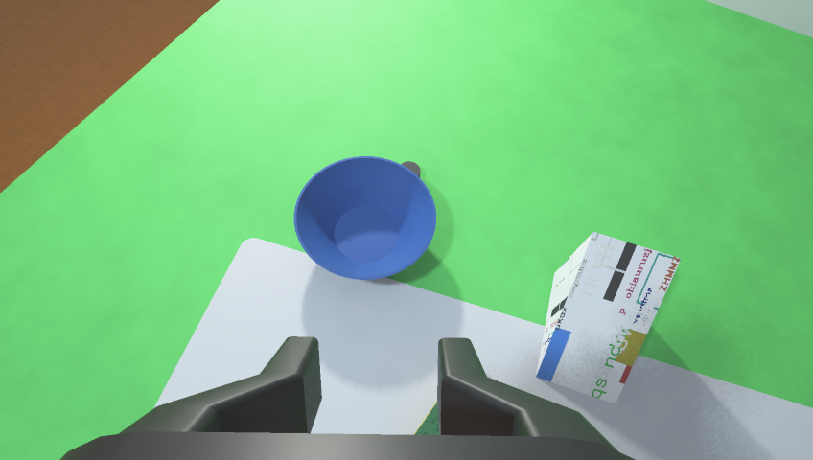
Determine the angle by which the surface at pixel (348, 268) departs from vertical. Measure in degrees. 38
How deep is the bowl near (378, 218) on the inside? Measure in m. 0.036
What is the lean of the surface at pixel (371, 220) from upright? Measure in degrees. 90
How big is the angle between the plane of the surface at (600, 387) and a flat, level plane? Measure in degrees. 41
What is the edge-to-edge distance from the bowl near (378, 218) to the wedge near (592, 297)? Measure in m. 0.115
